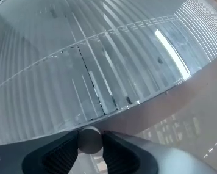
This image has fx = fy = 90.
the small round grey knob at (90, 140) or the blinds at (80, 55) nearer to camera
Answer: The small round grey knob.
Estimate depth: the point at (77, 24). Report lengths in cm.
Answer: About 18.0 cm.
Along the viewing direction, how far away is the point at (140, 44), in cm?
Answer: About 16.9 cm.
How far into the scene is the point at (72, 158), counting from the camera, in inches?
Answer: About 3.6 in.
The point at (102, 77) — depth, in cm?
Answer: About 15.0 cm.
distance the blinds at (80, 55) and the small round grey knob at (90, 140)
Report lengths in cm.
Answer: About 14.2 cm.
